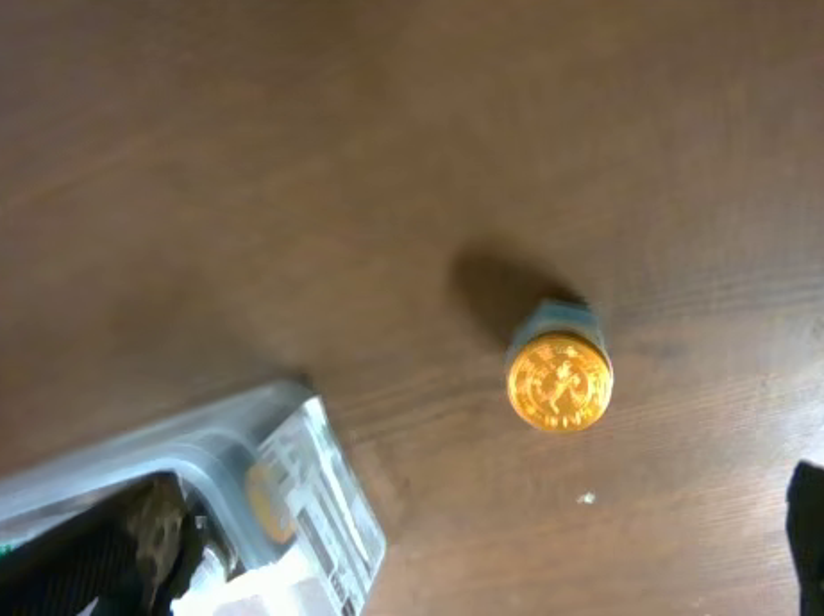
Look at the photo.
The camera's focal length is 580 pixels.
Question: teleop check: sideways distance from claw to the gold-lidded jar at pixel (560, 368)?
Answer: right 3.5 cm

Question: depth of the gold-lidded jar at pixel (560, 368)
Answer: 21.9 cm

